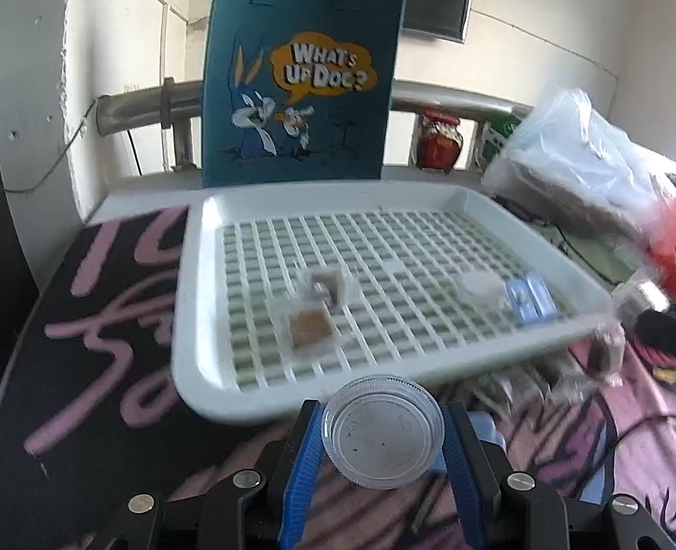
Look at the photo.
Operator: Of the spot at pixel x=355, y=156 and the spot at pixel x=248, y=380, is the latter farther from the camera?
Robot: Nope
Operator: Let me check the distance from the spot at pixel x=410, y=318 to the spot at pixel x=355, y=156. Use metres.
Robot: 0.332
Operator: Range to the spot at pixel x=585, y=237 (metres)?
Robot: 0.419
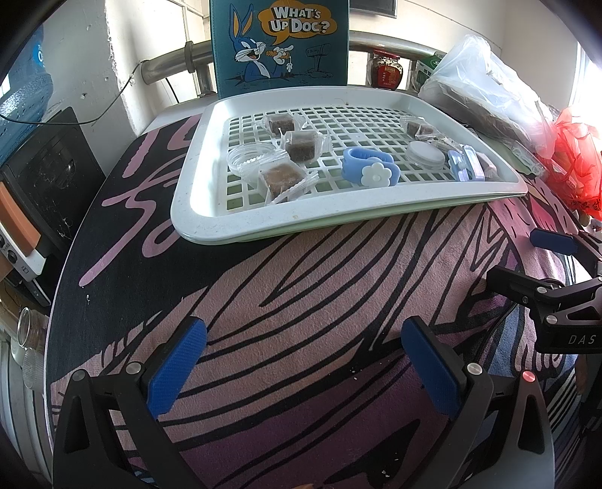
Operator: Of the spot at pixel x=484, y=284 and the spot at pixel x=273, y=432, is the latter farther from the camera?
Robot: Nope
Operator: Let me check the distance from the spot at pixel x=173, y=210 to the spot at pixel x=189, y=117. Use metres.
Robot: 0.278
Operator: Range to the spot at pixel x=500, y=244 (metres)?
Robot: 0.145
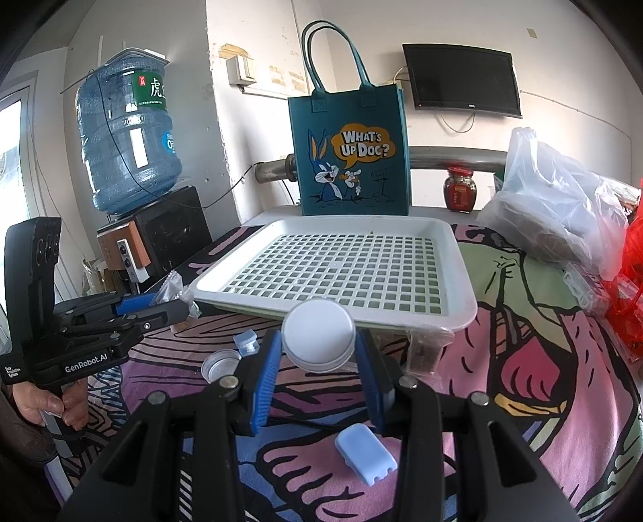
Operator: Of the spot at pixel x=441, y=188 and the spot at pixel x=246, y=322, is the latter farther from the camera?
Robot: Nope
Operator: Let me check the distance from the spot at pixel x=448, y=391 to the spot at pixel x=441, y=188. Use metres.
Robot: 1.566
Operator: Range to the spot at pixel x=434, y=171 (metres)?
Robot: 1.369
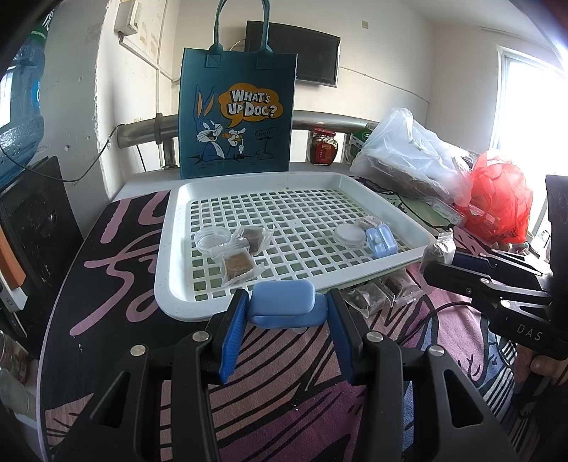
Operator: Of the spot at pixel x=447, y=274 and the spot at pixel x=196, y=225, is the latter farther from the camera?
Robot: Yep
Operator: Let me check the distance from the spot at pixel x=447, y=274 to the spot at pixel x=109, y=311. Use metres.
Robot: 0.286
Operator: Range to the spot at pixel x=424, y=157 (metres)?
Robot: 0.415
